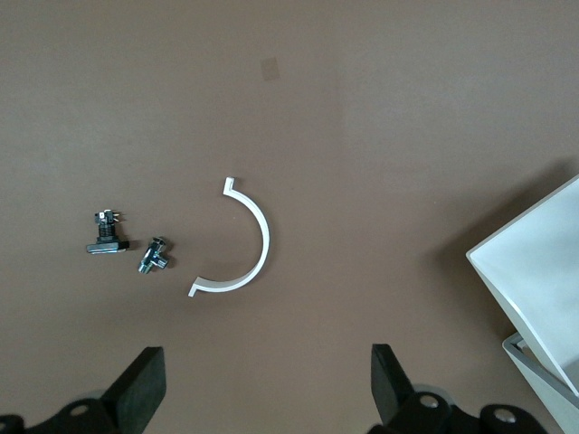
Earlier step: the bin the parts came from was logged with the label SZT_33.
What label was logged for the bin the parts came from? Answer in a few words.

The label SZT_33

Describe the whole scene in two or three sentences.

A plain brown surface holds two small dark and metallic fittings on the left and a curved white piece near the middle. White container-like objects sit at the right edge, casting a shadow. Two black gripper fingers reach in from the bottom of the view.

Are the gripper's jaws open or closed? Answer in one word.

Open

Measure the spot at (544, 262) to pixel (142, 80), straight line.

0.647 m

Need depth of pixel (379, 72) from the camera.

0.504 m

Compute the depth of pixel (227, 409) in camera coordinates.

0.598 m

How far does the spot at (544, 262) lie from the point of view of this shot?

0.511 m

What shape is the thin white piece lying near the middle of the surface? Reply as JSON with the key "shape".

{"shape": "C-shaped arc"}

